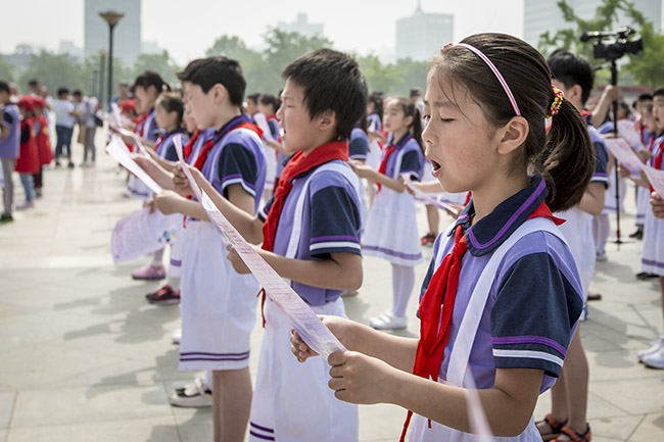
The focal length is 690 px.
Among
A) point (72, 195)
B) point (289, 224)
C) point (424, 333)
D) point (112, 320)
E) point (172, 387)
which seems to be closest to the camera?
point (424, 333)

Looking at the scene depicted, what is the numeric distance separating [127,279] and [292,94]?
16.3 ft

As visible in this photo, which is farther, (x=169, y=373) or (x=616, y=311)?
(x=616, y=311)

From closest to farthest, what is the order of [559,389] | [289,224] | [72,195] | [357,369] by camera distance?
[357,369]
[289,224]
[559,389]
[72,195]

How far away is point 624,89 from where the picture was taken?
34.1 metres

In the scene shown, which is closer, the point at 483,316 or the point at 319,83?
the point at 483,316

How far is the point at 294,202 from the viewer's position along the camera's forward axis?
2385mm

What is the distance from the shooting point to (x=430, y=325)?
149 centimetres

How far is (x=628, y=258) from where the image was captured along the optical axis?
26.5 feet

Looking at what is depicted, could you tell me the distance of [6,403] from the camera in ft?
12.6

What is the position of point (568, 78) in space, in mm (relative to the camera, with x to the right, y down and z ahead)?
(1210, -732, 3518)

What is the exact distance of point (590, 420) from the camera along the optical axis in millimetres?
3711

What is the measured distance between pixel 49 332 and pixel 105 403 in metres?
1.53

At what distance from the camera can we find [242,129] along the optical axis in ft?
10.2

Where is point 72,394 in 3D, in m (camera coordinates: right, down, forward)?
(-1.52, 1.02, 4.02)

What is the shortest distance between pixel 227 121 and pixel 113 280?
13.5ft

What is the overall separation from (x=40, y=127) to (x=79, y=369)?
917cm

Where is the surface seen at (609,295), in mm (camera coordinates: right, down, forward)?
(2576, 693, 6387)

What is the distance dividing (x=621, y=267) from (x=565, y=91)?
4649 mm

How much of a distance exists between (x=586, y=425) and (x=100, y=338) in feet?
11.3

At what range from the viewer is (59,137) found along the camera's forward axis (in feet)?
58.9

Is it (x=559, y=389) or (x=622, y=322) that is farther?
(x=622, y=322)

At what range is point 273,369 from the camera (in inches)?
93.4
